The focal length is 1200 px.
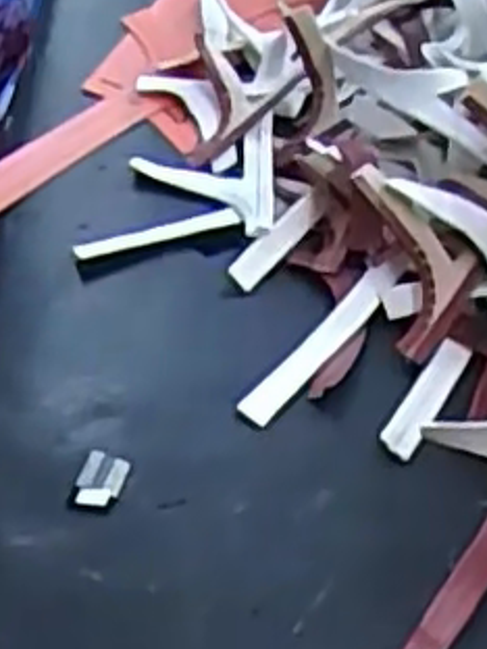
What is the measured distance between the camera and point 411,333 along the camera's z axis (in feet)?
1.276

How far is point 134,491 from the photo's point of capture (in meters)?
0.356

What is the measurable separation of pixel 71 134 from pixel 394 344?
15.8 cm

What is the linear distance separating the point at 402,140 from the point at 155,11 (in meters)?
0.163

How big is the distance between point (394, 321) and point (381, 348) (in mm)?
10

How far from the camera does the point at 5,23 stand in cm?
71.6

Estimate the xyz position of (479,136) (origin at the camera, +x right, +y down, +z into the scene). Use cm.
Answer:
(8.0, -6.3, 40.0)

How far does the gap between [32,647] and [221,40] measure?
0.285 metres

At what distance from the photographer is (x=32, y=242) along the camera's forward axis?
17.27 inches

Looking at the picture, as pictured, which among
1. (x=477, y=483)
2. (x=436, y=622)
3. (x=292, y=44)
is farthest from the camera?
(x=292, y=44)

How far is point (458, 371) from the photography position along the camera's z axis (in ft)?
1.275

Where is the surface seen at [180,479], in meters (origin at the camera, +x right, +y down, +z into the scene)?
(-0.018, 0.044, 0.358)

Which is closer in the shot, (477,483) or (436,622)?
(436,622)

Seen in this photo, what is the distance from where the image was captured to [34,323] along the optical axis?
0.406m

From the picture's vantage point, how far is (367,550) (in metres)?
0.344

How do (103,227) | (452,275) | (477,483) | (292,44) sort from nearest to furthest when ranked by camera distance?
(477,483) → (452,275) → (103,227) → (292,44)

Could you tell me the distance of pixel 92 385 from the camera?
38.4cm

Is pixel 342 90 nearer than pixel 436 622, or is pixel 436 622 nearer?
pixel 436 622

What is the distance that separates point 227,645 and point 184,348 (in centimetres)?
10.4

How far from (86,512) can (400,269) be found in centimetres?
13.1

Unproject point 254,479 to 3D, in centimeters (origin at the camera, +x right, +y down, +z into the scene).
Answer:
(0.4, 4.5, 36.2)

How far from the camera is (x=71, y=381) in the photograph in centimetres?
38.6

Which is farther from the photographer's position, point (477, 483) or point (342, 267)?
point (342, 267)
